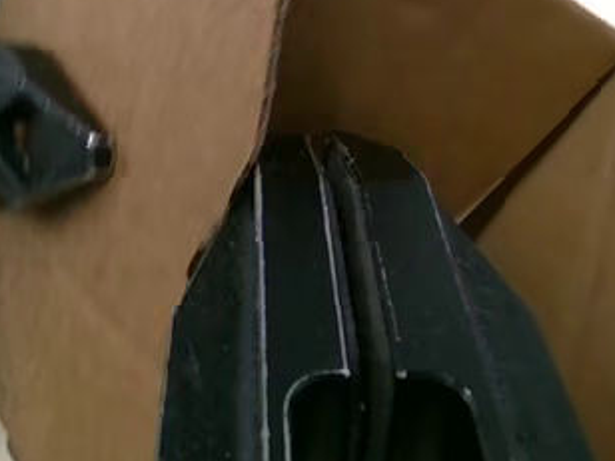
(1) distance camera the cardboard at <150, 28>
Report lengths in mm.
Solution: 97 millimeters
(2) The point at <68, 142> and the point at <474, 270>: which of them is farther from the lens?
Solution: the point at <68, 142>
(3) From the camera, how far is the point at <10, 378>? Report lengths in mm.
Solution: 139 millimeters
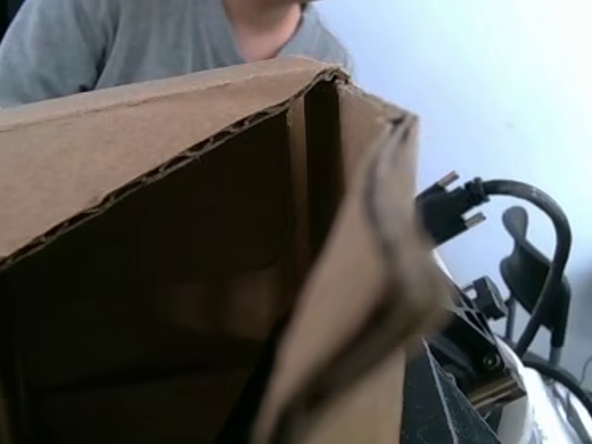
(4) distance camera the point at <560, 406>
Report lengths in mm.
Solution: 295 millimeters
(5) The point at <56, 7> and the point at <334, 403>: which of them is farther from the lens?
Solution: the point at <56, 7>
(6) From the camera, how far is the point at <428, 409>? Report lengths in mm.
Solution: 73 millimeters
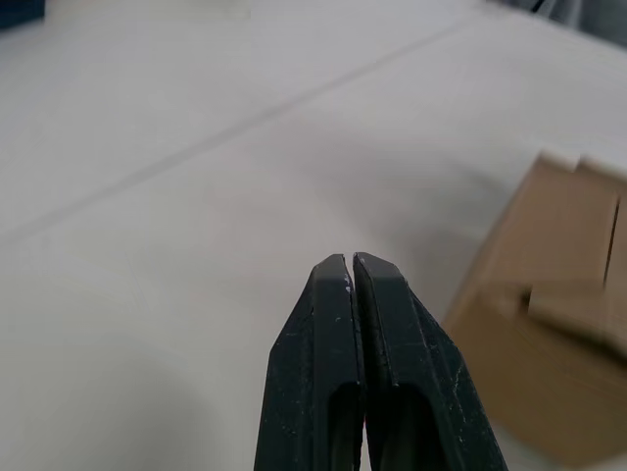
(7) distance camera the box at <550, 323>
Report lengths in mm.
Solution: 105 millimeters
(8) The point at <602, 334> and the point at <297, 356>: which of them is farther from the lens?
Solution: the point at <602, 334>
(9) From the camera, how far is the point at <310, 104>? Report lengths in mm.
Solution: 317 millimeters
